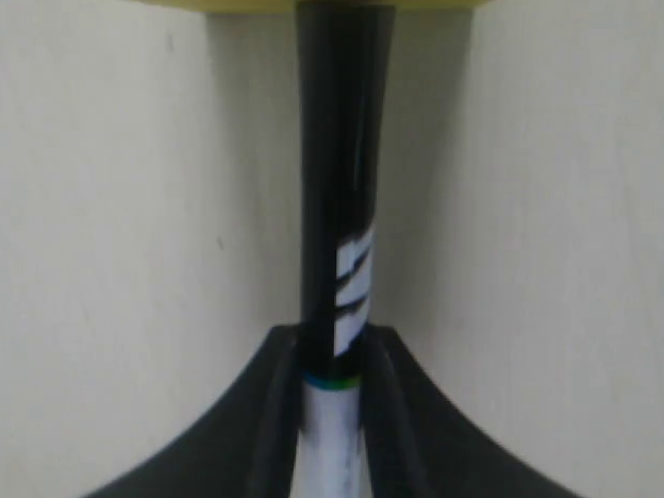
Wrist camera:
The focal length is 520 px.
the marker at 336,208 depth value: 89 millimetres.
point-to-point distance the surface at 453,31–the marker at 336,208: 56 millimetres.
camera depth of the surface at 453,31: 116 millimetres.
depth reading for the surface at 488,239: 132 millimetres.
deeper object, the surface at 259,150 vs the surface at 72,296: The surface at 72,296.
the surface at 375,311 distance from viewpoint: 143 millimetres.
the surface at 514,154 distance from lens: 124 millimetres.
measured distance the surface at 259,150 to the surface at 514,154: 62 millimetres.
